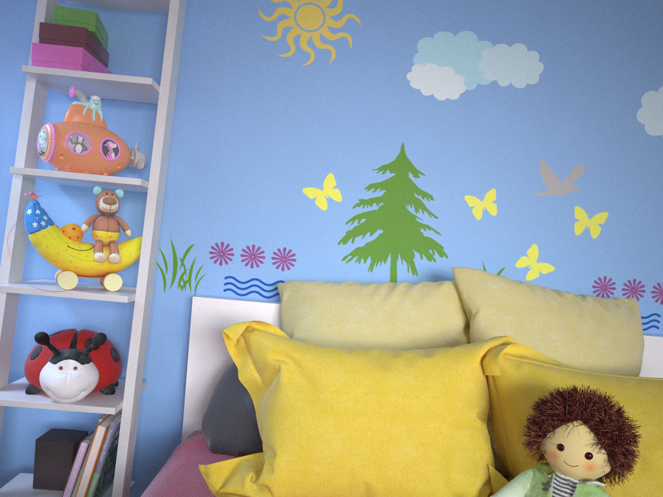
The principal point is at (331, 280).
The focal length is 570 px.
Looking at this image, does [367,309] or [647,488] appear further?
[367,309]

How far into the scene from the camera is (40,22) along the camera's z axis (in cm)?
152

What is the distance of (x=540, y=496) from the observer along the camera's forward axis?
1046 mm

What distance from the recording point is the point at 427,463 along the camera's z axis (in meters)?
1.12

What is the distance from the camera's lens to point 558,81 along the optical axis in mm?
1788

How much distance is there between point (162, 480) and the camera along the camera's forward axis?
52.5 inches

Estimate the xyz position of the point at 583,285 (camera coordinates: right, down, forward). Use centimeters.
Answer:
(80, 2, 183)

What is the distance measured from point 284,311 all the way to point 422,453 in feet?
2.16

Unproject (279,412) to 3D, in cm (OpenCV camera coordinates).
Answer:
(-11, 27, 118)

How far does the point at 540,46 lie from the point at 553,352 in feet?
3.19

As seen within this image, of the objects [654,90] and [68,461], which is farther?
[654,90]

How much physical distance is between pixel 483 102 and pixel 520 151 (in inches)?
7.6

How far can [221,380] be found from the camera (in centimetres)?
153

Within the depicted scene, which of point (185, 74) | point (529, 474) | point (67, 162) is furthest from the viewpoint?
point (185, 74)

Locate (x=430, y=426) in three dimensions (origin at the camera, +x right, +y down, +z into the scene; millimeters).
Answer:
(197, 290, 1138)

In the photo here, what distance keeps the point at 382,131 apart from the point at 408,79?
176 millimetres

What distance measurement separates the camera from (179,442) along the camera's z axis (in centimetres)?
181

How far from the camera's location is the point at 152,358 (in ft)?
5.89

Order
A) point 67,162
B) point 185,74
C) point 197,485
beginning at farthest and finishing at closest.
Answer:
point 185,74
point 67,162
point 197,485

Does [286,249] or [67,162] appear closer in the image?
[67,162]

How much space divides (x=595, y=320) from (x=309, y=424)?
0.86 metres

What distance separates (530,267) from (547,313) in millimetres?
352

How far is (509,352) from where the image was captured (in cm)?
129
